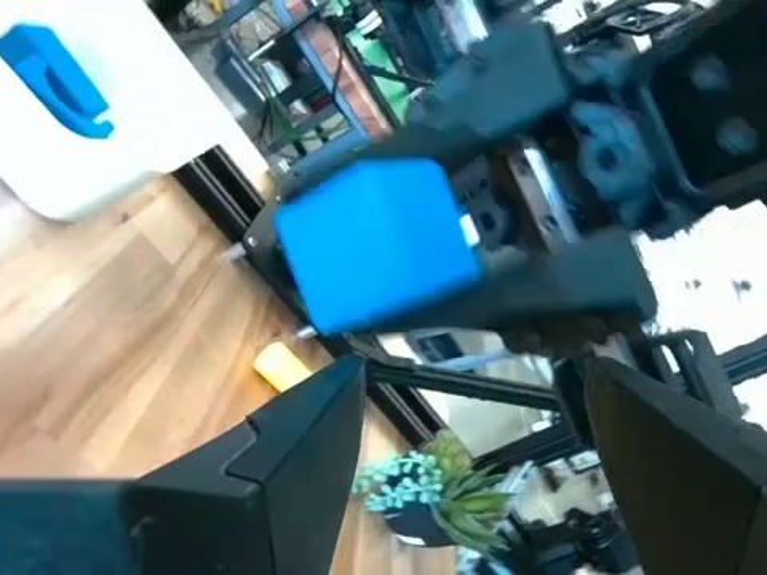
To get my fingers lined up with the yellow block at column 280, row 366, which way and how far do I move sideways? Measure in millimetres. That's 146 millimetres to the left.
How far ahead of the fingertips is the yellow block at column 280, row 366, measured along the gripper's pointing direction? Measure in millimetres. 297 millimetres forward.
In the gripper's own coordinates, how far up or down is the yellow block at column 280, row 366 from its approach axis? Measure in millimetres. Go 155 millimetres down.
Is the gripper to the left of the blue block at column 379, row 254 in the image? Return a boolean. False
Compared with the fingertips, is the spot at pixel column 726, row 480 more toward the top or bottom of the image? The spot at pixel column 726, row 480 is closer to the bottom edge than the fingertips.
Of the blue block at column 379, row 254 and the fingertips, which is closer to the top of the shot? The blue block at column 379, row 254 is nearer the top of the shot than the fingertips.
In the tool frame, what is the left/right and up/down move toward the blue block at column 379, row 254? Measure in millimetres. It's 22 millimetres to the left and 26 millimetres up.
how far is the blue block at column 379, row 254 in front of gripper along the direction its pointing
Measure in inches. Roughly 0.3 inches.
